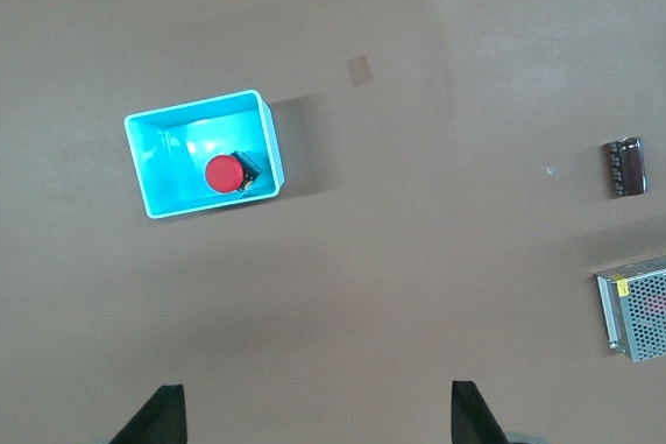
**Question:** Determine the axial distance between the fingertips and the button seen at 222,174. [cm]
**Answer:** 29.9cm from the fingertips.

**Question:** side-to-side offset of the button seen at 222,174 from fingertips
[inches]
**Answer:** 4.6in left.

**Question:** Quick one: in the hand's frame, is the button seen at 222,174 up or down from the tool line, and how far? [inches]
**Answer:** It's 3.4in up.

